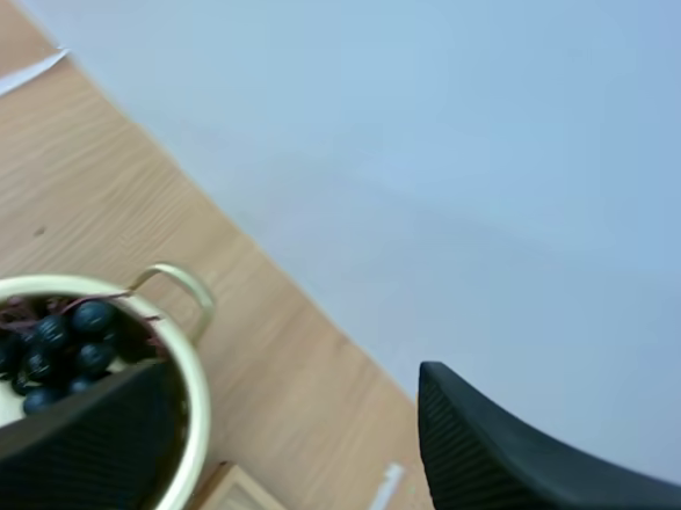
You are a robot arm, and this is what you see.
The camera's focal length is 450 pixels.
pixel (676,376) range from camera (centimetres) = 24.5
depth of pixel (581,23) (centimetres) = 16.6
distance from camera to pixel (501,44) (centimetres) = 18.6
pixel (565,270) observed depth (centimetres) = 24.1
